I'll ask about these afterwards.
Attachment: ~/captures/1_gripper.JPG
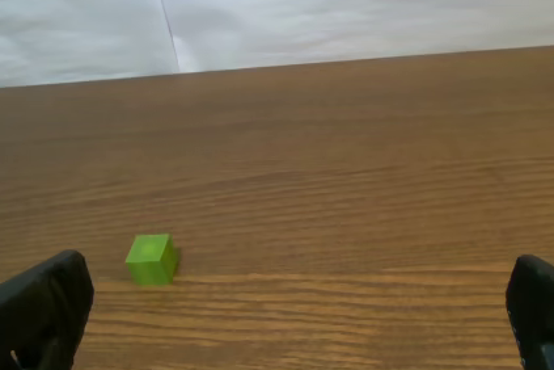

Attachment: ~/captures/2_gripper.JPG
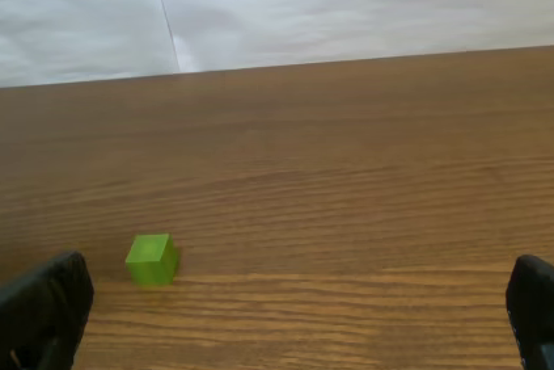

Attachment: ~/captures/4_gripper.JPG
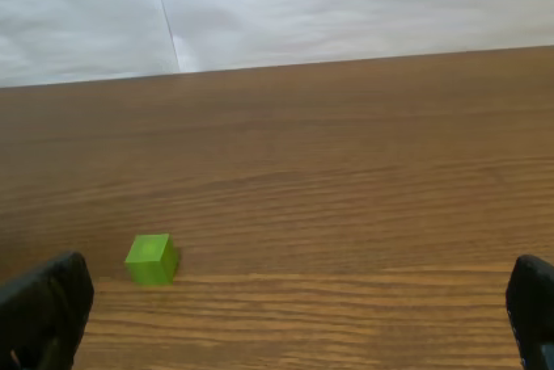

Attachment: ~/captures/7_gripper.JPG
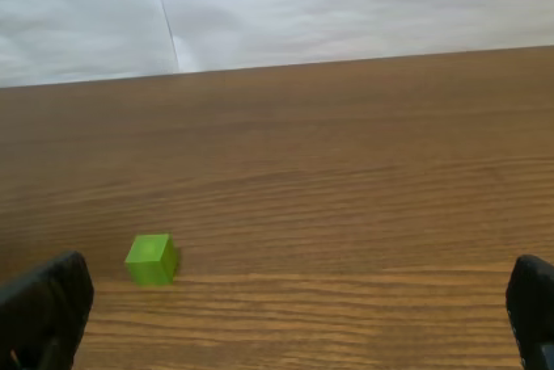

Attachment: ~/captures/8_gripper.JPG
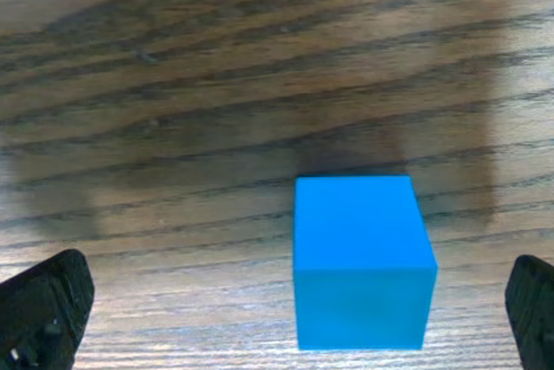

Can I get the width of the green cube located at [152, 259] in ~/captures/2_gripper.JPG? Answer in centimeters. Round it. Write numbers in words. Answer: Four centimetres
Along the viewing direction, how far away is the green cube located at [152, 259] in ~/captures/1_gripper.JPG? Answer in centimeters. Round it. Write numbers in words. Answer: Thirty centimetres
